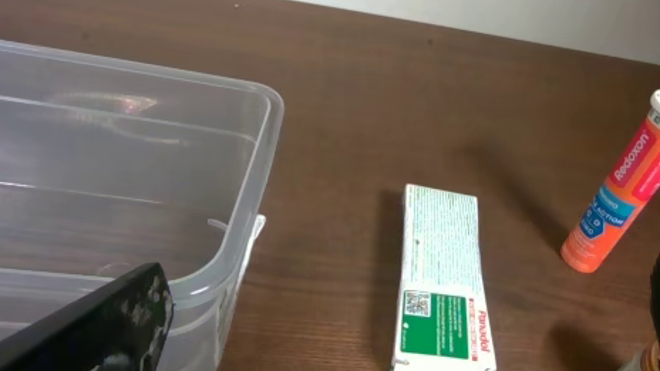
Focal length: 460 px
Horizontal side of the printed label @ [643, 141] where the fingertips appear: left
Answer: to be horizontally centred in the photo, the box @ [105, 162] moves right.
